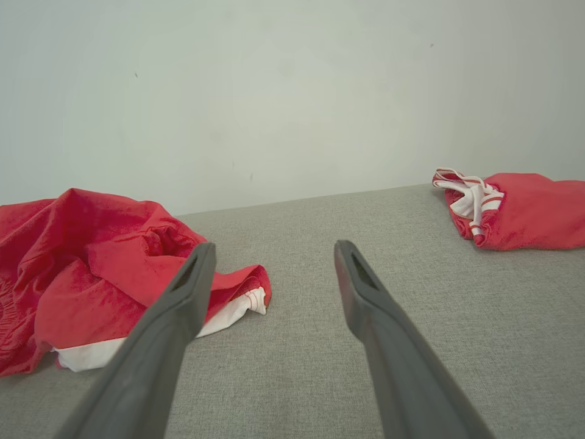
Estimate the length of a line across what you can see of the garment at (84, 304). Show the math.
Actual size ≈ 16.1 cm
Endpoints: (72, 369), (106, 194)
Size in pixels = √((106 - 72)² + (369 - 194)²) = 178 px
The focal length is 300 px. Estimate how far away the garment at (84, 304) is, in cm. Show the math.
Depth = focal length × actual size / size in pixels = 300 × 16.1 / 178 = 27.1 cm
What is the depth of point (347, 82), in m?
0.57
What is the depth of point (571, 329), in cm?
20.8
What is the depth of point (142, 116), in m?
0.63
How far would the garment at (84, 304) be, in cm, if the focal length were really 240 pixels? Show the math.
Depth = focal length × actual size / size in pixels = 240 × 16.1 / 178 = 21.7 cm
